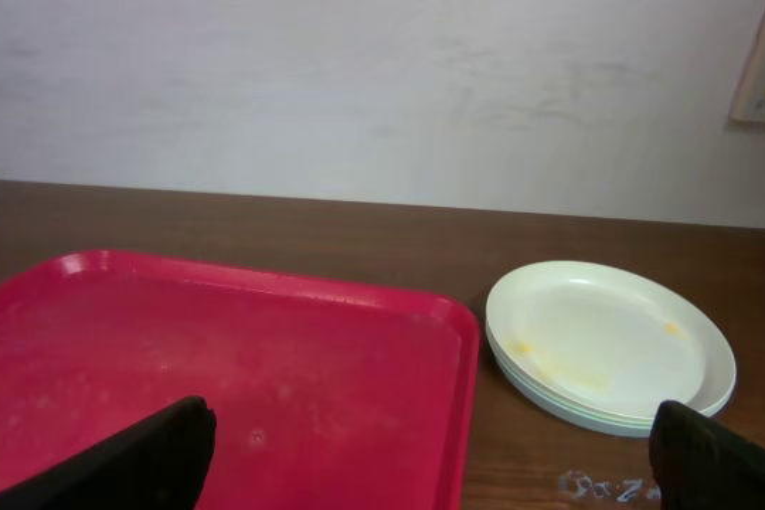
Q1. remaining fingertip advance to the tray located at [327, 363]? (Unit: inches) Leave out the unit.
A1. 8.3

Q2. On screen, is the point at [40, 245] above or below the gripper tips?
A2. above

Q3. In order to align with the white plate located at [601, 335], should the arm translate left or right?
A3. right

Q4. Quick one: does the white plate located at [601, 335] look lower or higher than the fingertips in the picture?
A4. higher

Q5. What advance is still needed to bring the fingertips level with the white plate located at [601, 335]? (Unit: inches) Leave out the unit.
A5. 10.1

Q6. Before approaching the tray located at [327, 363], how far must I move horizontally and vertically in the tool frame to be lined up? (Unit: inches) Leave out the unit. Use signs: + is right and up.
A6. -3.1, -5.9

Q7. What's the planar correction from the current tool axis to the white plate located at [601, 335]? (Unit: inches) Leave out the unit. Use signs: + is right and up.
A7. 5.7, -6.1

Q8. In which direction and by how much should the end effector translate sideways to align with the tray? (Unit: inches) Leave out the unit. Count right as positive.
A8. -3.1

